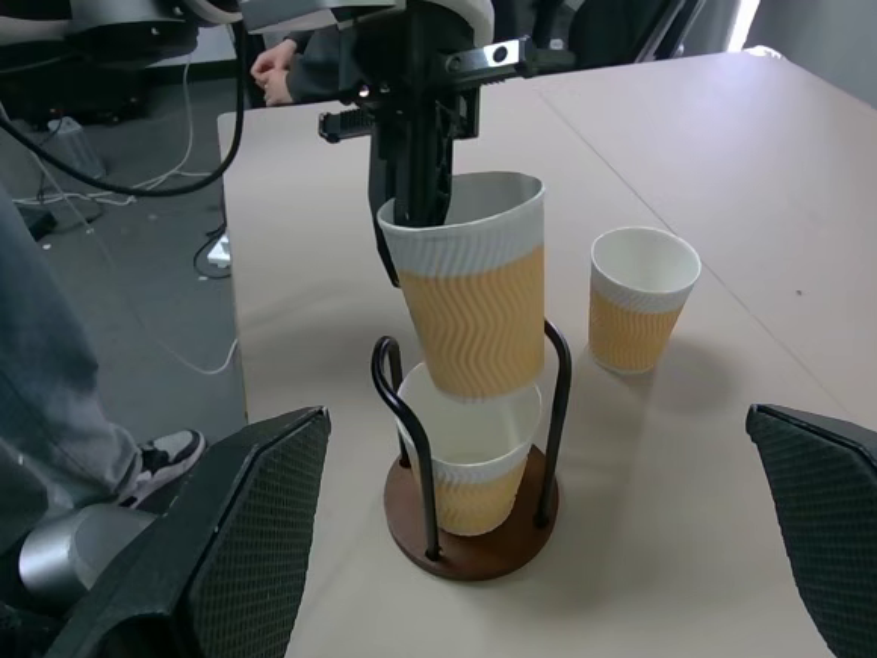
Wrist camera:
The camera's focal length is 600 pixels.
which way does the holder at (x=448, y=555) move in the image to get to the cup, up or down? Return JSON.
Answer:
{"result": "up"}
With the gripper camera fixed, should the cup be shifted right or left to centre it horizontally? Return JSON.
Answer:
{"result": "left"}
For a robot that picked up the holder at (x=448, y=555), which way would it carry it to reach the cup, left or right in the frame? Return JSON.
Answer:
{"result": "right"}
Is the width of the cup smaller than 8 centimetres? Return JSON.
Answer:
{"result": true}
